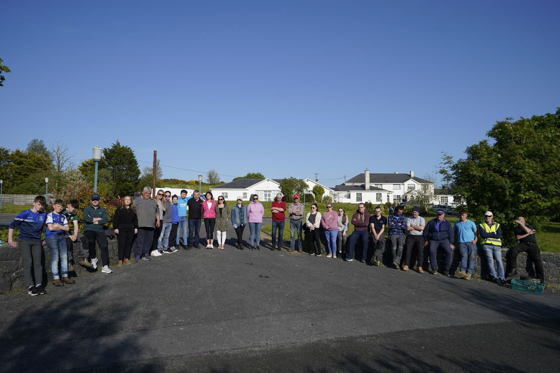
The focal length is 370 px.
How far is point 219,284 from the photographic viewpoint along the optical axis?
7992 mm

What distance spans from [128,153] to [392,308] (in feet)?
187

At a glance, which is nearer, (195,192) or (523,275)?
(523,275)

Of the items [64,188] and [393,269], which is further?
[64,188]

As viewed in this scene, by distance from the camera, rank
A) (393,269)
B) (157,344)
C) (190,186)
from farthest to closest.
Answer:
(190,186) → (393,269) → (157,344)

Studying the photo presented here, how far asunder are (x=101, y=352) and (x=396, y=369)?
11.3ft

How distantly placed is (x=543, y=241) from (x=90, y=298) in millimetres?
20094

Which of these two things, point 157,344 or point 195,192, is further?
point 195,192

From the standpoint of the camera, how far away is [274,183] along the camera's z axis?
7406 centimetres

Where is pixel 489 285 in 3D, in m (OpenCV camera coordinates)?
(4.97, 2.36, 8.89)

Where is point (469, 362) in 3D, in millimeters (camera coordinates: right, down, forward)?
(2201, 2049, 4348)

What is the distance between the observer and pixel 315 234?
42.5 ft

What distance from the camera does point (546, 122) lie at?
116ft

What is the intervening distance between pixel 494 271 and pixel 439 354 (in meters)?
5.94

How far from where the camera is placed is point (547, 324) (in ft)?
19.5

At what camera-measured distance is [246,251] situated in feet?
41.3

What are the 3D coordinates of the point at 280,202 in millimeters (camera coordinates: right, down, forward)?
(9, 581, 13266)

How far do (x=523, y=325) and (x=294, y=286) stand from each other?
409 cm

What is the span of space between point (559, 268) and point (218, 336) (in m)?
8.94

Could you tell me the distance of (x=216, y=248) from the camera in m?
13.1

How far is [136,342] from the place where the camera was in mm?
4816

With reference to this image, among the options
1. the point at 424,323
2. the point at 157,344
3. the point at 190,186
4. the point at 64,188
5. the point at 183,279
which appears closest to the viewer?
the point at 157,344

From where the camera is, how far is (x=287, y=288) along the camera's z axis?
781 centimetres
